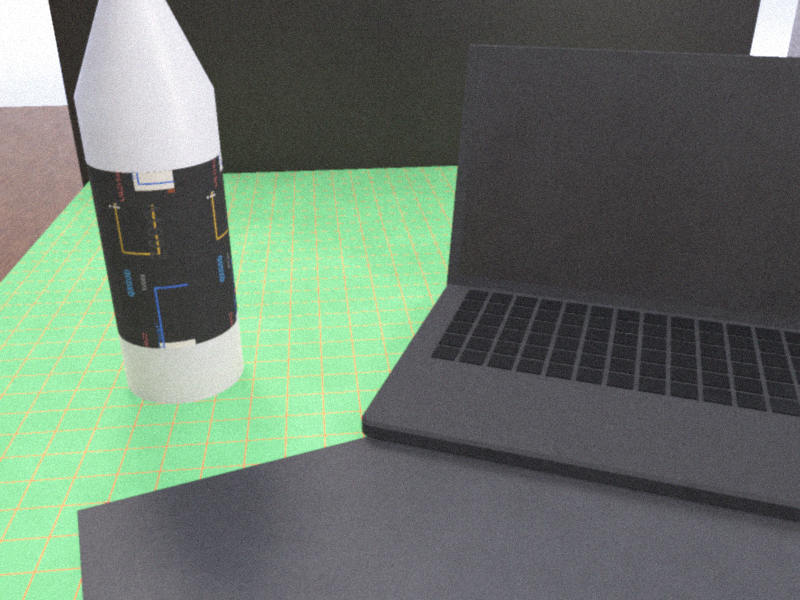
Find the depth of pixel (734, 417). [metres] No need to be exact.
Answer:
0.44
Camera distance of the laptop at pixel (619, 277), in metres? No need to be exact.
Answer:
0.57
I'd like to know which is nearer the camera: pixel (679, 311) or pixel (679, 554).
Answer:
pixel (679, 554)
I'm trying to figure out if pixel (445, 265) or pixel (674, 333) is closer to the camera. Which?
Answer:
pixel (674, 333)
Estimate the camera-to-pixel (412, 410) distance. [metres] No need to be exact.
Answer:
0.45
